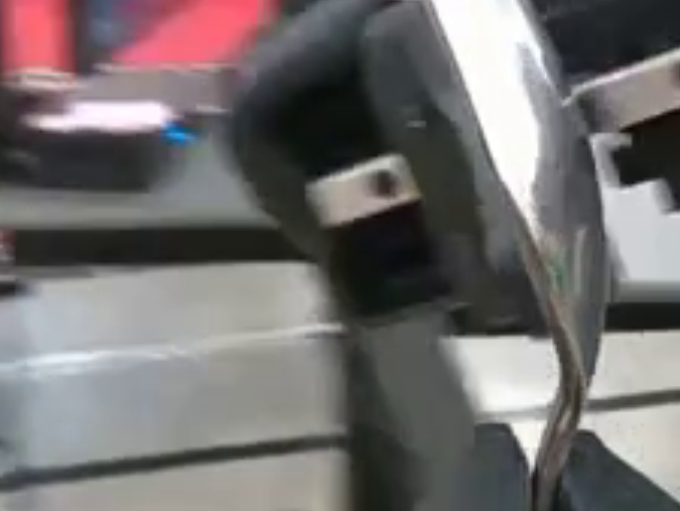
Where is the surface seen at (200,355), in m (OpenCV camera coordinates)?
(-0.352, 0.262, 2.606)

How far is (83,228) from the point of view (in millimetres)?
850

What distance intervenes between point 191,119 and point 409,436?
564mm

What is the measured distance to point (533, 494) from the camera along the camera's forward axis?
0.084 meters

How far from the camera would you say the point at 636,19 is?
180mm

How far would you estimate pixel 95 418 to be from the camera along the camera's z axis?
7.684ft

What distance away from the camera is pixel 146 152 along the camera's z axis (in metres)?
0.875

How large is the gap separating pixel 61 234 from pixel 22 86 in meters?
0.137

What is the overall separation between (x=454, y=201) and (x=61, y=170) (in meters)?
0.742

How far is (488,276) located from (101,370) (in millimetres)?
2436

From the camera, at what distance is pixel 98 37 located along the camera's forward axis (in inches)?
29.44

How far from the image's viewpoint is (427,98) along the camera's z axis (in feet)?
0.666

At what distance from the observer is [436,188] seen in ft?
0.681

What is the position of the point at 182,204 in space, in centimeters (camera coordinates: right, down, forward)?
(-13.0, -4.3, 86.1)

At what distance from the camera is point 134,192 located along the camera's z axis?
88.1 centimetres

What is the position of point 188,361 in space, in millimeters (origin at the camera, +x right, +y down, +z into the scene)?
(-380, 276, 2585)
